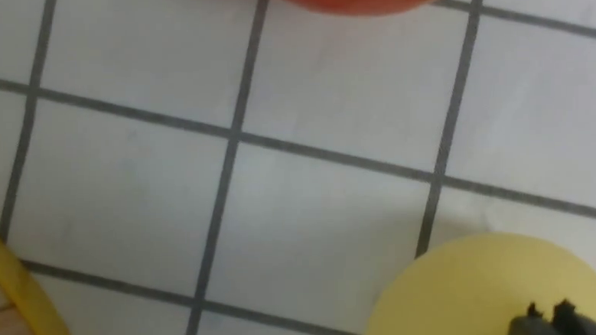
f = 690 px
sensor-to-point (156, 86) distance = 7 inches.
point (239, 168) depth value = 6 inches.
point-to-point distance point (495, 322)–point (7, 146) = 5 inches.
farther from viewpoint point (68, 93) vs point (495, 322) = Point (68, 93).
